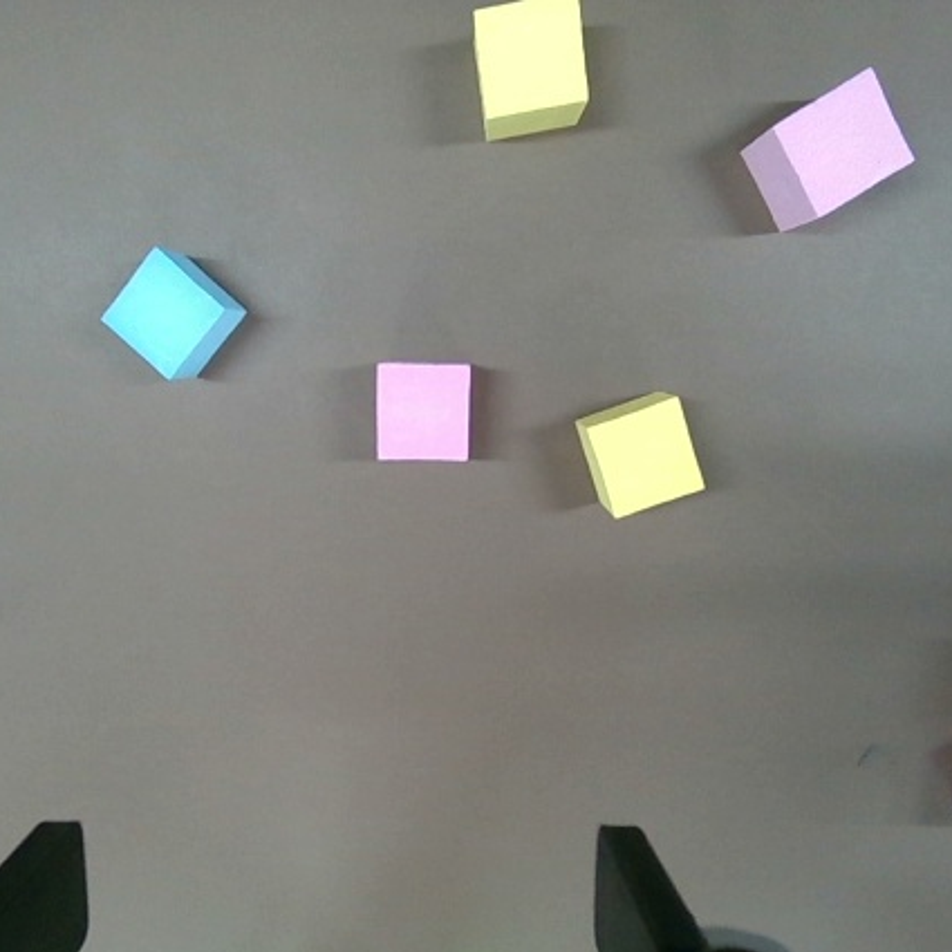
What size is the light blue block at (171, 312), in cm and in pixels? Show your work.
Real span ≈ 6.8 cm
Opposite edges: (130, 280), (216, 348)
Span in pixels = √((216 - 130)² + (348 - 280)²) = 110 px
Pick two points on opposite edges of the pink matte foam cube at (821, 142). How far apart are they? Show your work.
Real span ≈ 5.9 cm
Opposite edges: (802, 110), (854, 196)
Span in pixels = √((854 - 802)² + (196 - 110)²) = 100 px
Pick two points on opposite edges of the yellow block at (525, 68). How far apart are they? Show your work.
Real span ≈ 6.0 cm
Opposite edges: (480, 73), (583, 62)
Span in pixels = √((583 - 480)² + (73 - 62)²) = 104 px
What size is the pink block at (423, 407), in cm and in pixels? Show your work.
Real span ≈ 6.0 cm
Opposite edges: (423, 364), (423, 458)
Span in pixels = 458 - 364 = 94 px
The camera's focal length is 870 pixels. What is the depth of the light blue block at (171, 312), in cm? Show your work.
Distance from the camera = focal length × real span / span in pixels = 870 × 6.8 / 110 = 53.8 cm
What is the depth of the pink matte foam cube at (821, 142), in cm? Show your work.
Distance from the camera = focal length × real span / span in pixels = 870 × 5.9 / 100 = 51.3 cm
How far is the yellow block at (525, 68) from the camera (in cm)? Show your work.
Distance from the camera = focal length × real span / span in pixels = 870 × 6.0 / 104 = 50.2 cm
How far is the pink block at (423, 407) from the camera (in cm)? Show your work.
Distance from the camera = focal length × real span / span in pixels = 870 × 6.0 / 94 = 55.5 cm
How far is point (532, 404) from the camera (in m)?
0.614
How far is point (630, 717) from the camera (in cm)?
66.2
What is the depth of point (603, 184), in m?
0.577
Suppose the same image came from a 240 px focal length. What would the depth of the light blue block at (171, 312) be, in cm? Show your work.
Distance from the camera = focal length × real span / span in pixels = 240 × 6.8 / 110 = 14.8 cm
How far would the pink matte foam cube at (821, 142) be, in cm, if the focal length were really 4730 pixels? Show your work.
Distance from the camera = focal length × real span / span in pixels = 4730 × 5.9 / 100 = 279.1 cm
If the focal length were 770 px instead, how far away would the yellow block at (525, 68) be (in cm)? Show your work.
Distance from the camera = focal length × real span / span in pixels = 770 × 6.0 / 104 = 44.4 cm
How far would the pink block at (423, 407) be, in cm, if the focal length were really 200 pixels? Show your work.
Distance from the camera = focal length × real span / span in pixels = 200 × 6.0 / 94 = 12.8 cm
